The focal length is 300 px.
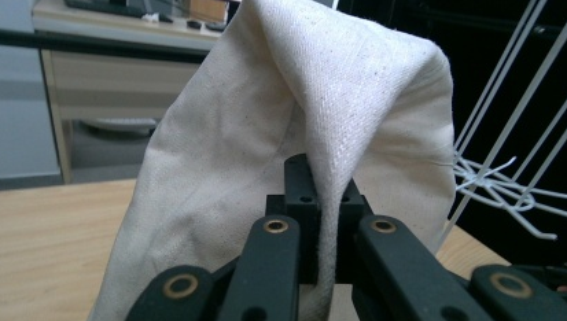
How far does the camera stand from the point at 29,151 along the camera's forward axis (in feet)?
4.031

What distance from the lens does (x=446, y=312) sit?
5.0cm

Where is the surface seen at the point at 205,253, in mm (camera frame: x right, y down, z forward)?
(-36, 43, 138)

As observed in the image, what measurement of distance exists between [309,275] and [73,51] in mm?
1118

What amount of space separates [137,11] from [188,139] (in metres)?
1.620

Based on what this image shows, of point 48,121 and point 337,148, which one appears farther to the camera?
point 48,121

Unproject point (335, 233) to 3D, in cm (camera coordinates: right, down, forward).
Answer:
(1.5, 2.0, 8.3)

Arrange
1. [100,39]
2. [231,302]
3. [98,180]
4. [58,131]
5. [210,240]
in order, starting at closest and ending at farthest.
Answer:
[231,302]
[210,240]
[100,39]
[58,131]
[98,180]

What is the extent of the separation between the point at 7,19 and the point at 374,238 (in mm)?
1459

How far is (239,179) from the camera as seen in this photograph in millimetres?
160

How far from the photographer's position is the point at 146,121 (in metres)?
1.913

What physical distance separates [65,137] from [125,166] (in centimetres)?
39.3

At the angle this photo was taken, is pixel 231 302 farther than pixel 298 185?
No

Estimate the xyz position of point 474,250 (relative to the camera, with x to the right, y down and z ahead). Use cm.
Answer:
(35.3, 16.7, 54.9)

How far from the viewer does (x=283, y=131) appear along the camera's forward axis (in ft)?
0.533

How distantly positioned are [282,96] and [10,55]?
141.0cm

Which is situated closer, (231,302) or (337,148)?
(231,302)

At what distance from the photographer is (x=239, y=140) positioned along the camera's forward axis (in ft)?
0.536

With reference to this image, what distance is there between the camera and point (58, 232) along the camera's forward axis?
393 mm

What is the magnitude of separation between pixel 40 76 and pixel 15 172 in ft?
1.384

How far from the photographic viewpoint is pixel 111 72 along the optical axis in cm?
125.7

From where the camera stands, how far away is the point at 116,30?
3.716ft

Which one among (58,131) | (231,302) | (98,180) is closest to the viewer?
(231,302)
